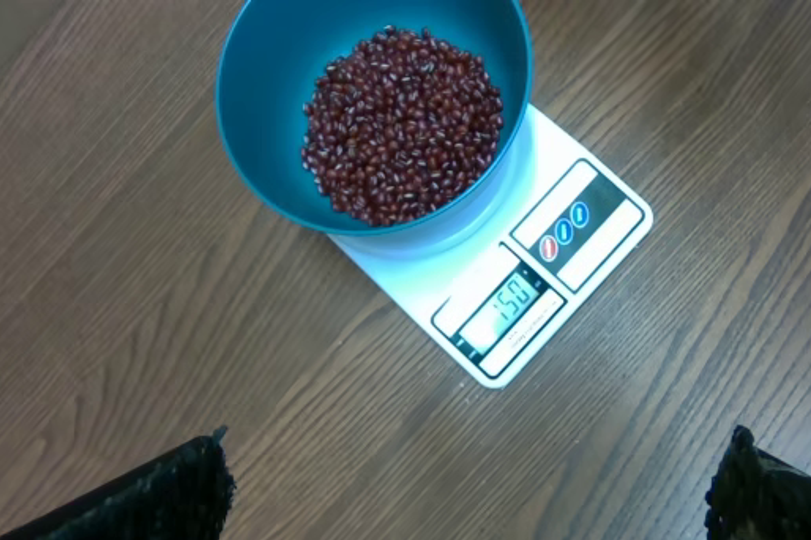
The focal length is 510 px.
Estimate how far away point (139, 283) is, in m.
0.376
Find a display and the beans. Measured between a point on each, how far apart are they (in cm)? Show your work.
Display: at (508, 300), depth: about 32.0 cm
Beans: at (398, 122), depth: about 30.6 cm
Gap in the image plane: about 12.6 cm
Depth gap = 32.0 - 30.6 = 1.4 cm
Total distance = sqrt(gap in the image plane^2 + depth gap^2) = sqrt(12.6^2 + 1.4^2) = 12.7 cm
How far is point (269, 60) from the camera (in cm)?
29.7
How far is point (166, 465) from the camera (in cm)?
7.9
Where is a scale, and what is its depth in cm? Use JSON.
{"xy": [608, 183], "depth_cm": 32.1}
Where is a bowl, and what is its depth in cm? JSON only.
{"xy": [257, 146], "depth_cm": 28.9}
